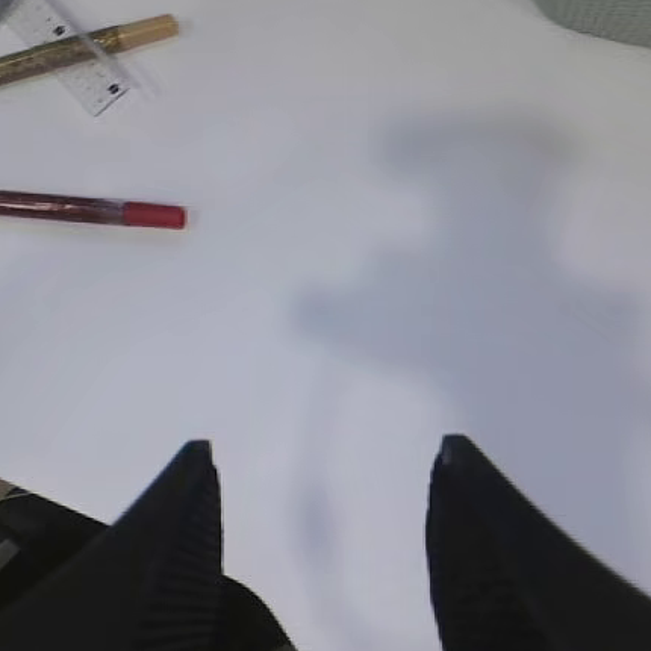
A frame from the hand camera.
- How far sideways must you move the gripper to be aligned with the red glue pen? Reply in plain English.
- Centering the tool tip on the red glue pen calls for a sideways translation of 13.3 centimeters left.
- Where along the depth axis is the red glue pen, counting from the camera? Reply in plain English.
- The distance from the camera to the red glue pen comes out to 41.5 centimeters.
